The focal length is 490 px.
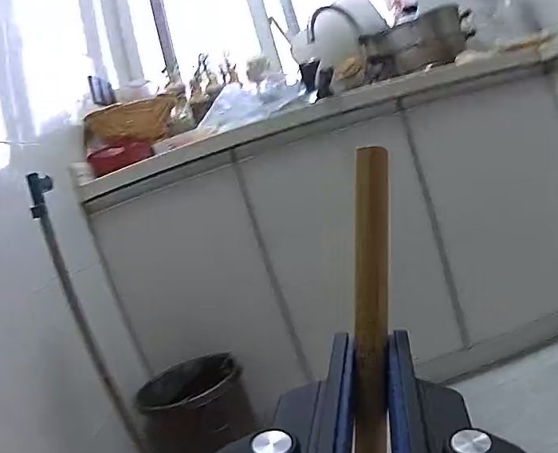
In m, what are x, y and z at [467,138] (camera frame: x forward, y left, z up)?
(1.105, -0.447, 0.214)

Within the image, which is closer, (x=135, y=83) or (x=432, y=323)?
(x=432, y=323)

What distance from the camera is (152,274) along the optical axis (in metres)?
1.193

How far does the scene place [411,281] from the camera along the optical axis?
1160mm

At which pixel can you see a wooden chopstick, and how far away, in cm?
(369, 258), 11.7 cm

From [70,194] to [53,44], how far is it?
44.4 cm

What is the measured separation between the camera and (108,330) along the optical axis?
3.677 feet

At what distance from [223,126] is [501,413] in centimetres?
94.2

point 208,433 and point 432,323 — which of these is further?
point 432,323

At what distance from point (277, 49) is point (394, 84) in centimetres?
81.3

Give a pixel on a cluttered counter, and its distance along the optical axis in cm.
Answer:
[380, 49], 134.2 cm

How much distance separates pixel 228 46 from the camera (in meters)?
1.828

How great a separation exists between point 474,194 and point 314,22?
2.375ft

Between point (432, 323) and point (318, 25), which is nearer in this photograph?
point (432, 323)

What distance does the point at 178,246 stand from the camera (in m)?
1.179

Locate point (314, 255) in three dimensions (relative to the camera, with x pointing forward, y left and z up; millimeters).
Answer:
(1163, -83, -69)

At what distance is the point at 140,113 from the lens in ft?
4.066

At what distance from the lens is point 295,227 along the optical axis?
3.795 feet

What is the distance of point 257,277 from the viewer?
1.177 meters
